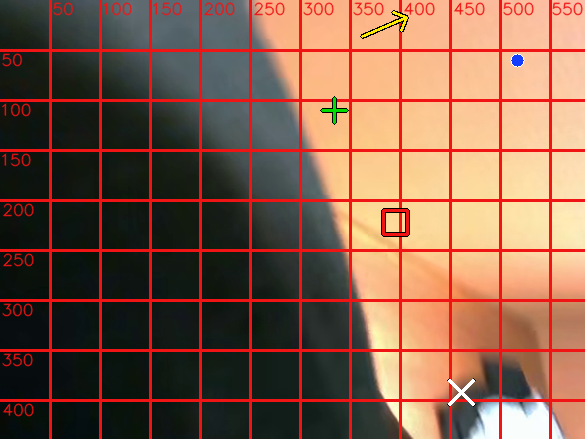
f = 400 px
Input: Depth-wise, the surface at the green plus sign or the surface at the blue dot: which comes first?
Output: The surface at the blue dot.
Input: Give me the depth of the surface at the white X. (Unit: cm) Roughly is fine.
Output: ~65 centimeters.
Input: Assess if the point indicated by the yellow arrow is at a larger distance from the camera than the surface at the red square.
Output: Nope.
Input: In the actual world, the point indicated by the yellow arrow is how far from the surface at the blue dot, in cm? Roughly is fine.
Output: ~10 centimeters.
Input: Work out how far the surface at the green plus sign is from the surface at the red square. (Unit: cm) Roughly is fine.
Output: ~26 centimeters.
